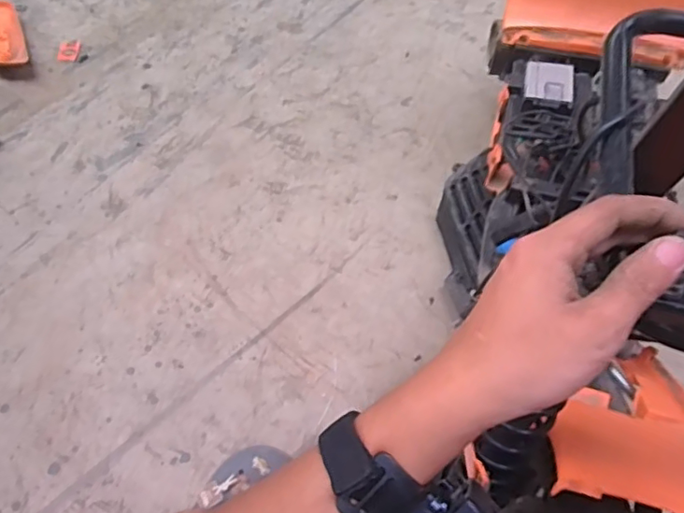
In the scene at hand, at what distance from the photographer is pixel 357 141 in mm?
1219

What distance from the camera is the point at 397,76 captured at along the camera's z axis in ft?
4.443

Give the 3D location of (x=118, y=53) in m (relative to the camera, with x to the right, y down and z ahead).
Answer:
(-0.577, -0.519, 1.324)

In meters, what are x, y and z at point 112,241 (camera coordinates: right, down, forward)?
(-0.450, -0.029, 1.004)

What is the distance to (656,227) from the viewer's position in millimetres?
274

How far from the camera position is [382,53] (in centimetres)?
140.8

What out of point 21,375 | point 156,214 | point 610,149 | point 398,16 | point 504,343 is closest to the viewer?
point 504,343

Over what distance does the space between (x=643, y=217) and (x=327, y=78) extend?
1152 mm

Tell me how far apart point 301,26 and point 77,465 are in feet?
3.906

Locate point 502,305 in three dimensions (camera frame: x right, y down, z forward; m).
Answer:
(0.075, 0.023, 0.265)

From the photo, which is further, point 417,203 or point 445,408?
point 417,203

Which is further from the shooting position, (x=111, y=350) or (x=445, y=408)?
(x=111, y=350)

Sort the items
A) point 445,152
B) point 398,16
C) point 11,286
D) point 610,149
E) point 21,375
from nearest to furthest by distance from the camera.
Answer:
1. point 610,149
2. point 21,375
3. point 11,286
4. point 445,152
5. point 398,16

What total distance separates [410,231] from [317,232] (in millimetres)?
183

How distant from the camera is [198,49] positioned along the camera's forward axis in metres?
1.353

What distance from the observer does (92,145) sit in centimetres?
113.1

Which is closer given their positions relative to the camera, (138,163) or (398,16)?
(138,163)

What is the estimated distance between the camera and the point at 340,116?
4.128 feet

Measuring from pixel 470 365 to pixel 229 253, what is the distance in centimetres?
80.8

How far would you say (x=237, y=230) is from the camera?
41.28 inches

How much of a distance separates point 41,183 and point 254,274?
493 mm

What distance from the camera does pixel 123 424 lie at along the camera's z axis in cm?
80.8

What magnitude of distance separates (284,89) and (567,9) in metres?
0.645
